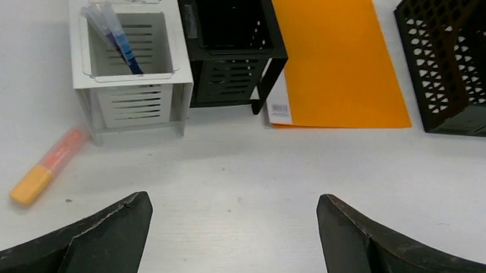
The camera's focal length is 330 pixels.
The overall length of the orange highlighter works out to 106mm.
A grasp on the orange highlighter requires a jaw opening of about 24mm.
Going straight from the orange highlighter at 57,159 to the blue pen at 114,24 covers 170mm.
